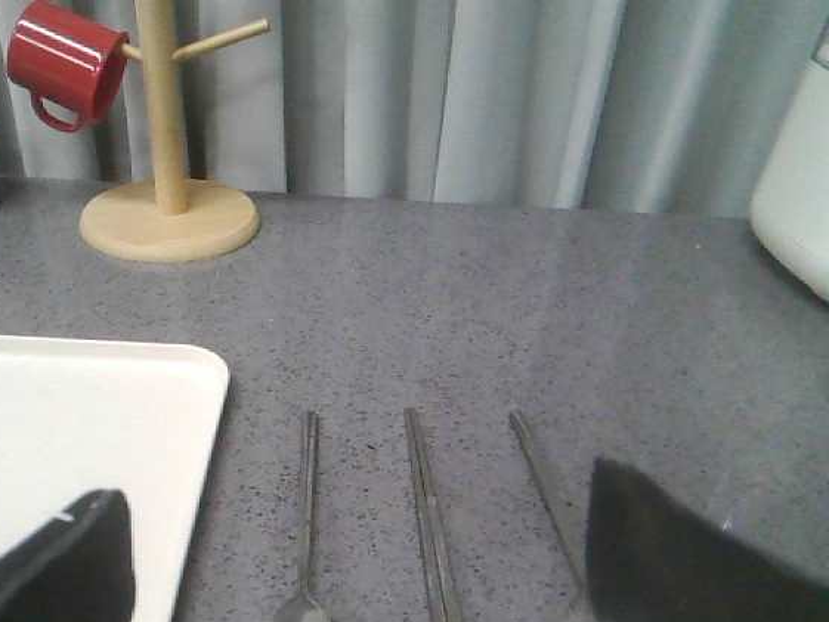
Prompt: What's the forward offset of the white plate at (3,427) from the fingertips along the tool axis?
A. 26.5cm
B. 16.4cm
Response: A

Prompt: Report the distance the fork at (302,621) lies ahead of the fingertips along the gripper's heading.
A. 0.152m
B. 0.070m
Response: A

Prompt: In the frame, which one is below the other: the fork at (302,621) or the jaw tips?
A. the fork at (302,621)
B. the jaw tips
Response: A

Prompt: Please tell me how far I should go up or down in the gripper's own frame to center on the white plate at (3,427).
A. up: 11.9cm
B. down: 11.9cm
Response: B

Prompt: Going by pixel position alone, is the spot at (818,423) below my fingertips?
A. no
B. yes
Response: A

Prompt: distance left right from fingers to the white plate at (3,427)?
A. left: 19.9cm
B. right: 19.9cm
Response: A

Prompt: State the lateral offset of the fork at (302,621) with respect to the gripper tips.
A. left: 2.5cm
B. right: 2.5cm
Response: A

